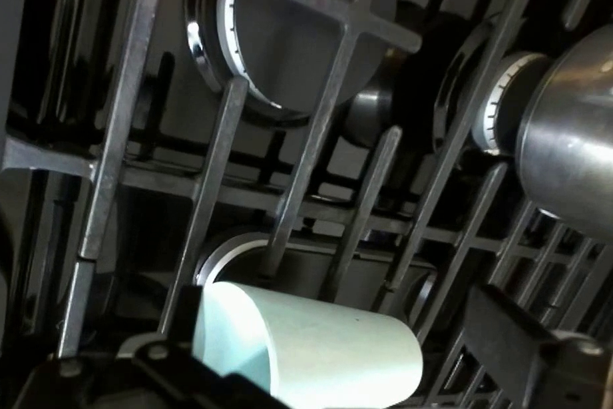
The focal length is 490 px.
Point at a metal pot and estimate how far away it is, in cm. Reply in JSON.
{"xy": [586, 130], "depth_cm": 27.8}
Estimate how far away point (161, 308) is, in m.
0.29
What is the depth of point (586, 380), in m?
0.10
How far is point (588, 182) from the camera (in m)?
0.28
